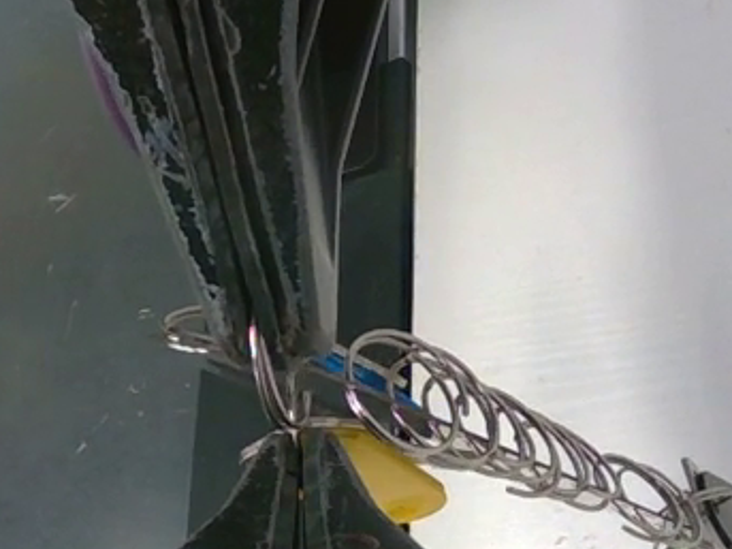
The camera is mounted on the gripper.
Q1. Please estimate how far the spot at (45, 186) lies from the spot at (385, 251). Measure in centimetres.
A1. roughly 31.2 cm

Q2. The spot at (474, 251) is how far from the camera? Measure in centimetres.
A2. roughly 43.8 cm

Q3. What distance is the spot at (592, 535) from the camera at? Measure in centimetres.
A3. roughly 36.1 cm

Q4. camera to the spot at (562, 315) distance pls
Measure in centimetres.
A4. roughly 40.2 cm

Q5. Report the depth value at the spot at (385, 251). Measure in centimetres.
A5. roughly 46.6 cm

Q6. From where this photo was taken, how far away is the spot at (45, 186)? Measure in centimetres.
A6. roughly 65.9 cm

